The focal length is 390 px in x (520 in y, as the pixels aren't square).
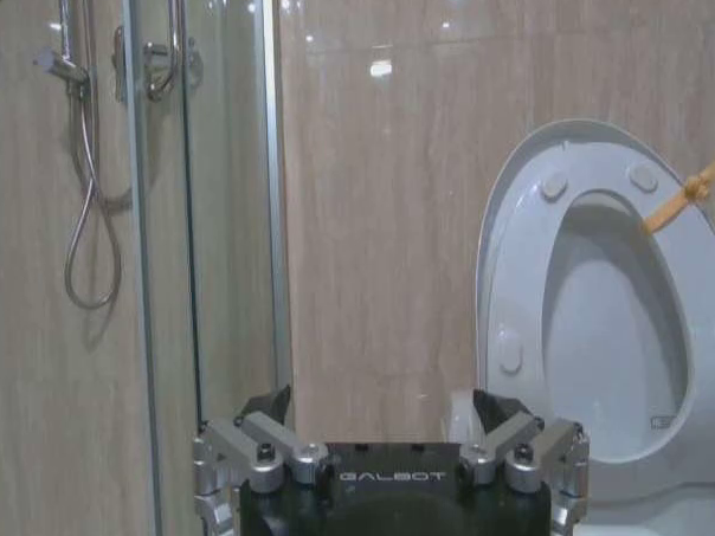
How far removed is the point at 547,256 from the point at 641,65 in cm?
57.4

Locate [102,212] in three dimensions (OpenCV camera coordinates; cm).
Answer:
(-66.2, -10.8, 101.4)

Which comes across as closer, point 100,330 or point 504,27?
point 504,27

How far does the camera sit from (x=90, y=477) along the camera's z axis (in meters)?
1.017

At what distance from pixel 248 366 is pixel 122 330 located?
1.429 feet

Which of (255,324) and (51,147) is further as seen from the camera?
(51,147)

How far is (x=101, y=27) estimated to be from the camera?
101.7cm

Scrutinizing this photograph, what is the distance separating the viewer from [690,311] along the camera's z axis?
20.90 inches

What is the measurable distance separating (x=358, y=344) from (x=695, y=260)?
662mm

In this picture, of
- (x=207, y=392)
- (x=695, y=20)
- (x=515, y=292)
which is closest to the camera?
(x=515, y=292)

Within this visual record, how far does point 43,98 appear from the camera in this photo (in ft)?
3.408

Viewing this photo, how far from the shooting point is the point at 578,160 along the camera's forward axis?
1.943ft

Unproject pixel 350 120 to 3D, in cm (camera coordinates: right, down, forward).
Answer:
(-1.6, -27.0, 94.4)

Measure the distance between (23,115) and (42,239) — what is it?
251 millimetres

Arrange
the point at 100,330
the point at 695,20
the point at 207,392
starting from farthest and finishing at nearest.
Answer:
the point at 100,330, the point at 695,20, the point at 207,392

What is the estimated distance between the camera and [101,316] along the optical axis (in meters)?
1.019

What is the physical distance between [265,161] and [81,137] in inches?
20.08

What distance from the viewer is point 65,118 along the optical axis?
3.371 ft

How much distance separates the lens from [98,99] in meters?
1.017

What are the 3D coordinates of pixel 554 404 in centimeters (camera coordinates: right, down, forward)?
(32.6, 16.9, 62.0)

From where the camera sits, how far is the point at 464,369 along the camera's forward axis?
0.932 meters

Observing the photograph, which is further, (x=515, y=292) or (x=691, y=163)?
(x=691, y=163)

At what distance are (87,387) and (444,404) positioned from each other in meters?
0.931
